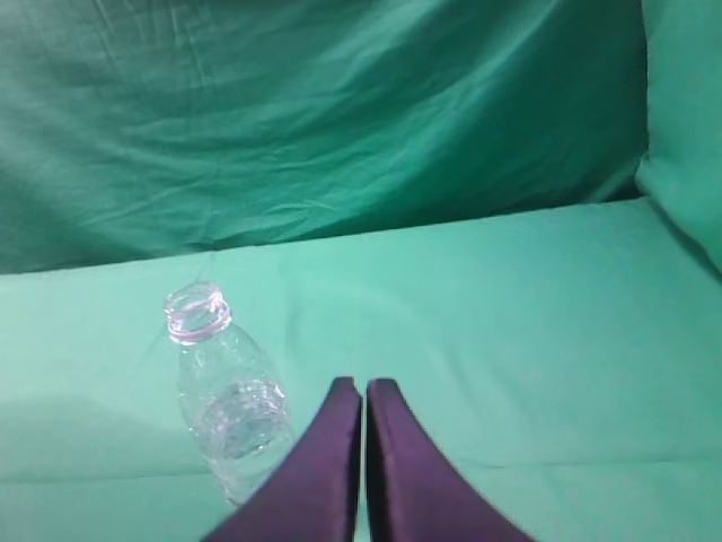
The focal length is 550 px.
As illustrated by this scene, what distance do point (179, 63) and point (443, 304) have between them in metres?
0.40

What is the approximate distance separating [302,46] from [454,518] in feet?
1.97

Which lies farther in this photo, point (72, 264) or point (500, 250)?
point (72, 264)

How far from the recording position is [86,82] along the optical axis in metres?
0.66

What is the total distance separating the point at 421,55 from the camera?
0.60m

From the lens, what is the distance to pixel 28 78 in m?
0.66

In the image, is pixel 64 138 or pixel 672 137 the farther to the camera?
pixel 64 138

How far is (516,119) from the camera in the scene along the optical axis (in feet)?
2.05

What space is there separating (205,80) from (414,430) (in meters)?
0.62

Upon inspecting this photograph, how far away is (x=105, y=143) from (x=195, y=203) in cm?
12.8

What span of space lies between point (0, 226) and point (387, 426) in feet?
2.77

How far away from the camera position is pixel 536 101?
61.1cm

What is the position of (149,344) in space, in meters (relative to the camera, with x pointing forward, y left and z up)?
(0.573, 0.220, -0.097)

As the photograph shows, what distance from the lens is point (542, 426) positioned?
1.250 feet

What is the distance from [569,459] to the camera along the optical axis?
355 mm

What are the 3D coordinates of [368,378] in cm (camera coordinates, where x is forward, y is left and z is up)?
(46.1, -0.4, -10.6)

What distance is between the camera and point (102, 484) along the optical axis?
16.61 inches

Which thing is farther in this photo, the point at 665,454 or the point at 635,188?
the point at 635,188

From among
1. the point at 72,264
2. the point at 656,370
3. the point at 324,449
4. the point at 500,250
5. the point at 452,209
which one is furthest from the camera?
the point at 72,264

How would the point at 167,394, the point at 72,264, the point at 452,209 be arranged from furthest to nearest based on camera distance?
the point at 72,264, the point at 452,209, the point at 167,394

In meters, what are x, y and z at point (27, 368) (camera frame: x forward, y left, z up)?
(0.577, 0.347, -0.121)

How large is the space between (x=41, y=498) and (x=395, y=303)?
0.33m

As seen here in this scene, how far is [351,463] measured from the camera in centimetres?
8.5
